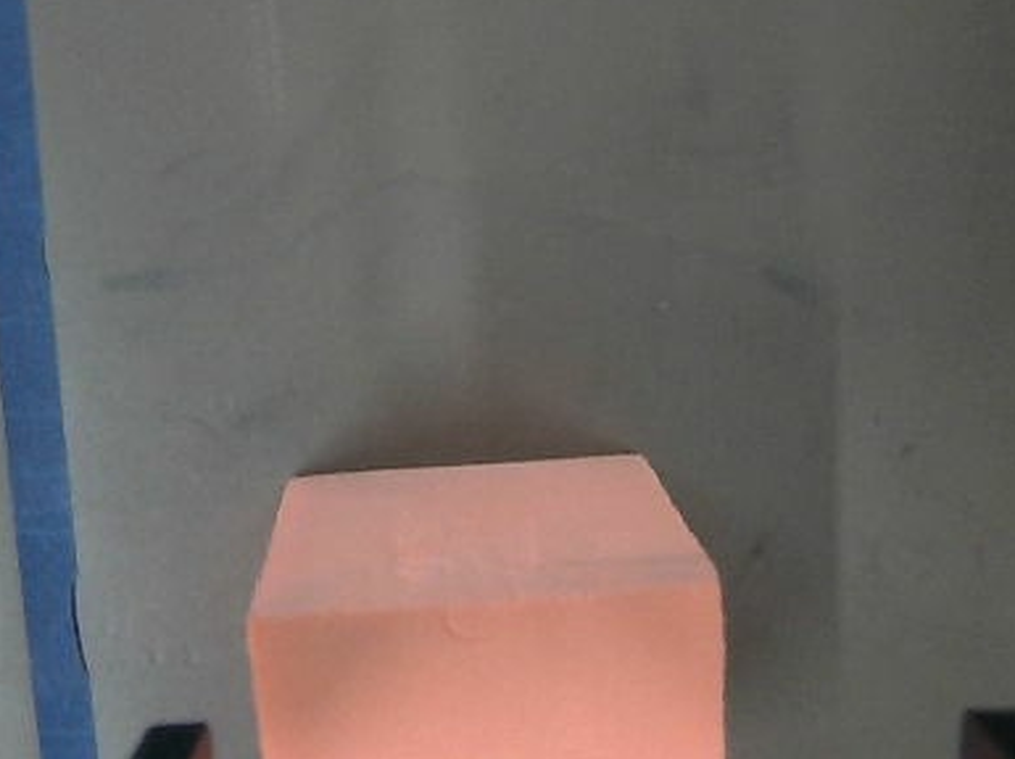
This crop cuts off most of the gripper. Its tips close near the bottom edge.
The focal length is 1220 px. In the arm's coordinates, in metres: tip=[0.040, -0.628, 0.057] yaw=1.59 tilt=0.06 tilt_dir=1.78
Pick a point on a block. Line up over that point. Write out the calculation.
Block: at (486, 644)
Where the gripper would land: (579, 744)
Gap right in the image ≈ -0.013 m
Gap up in the image ≈ 0.015 m
Image right, in the arm's axes = (cos(yaw), sin(yaw)) = (cos(1.59), sin(1.59)) = (-0.019, 1.000)
Image up, in the arm's axes = (-sin(yaw), cos(yaw)) = (-1.000, -0.019)
Move = gap right × image right + gap up × image up = -0.013 × (-0.019, 1.000) + 0.015 × (-1.000, -0.019) = (-0.015, -0.013) m
New position = tip + move = (0.040, -0.628) + (-0.015, -0.013) = (0.025, -0.641) m
Length of the move = √((-0.015)² + (-0.013)²) = 0.01985 m
Lined up to begin with (within 0.02 m)? 0.01985 < 0.02, so yes
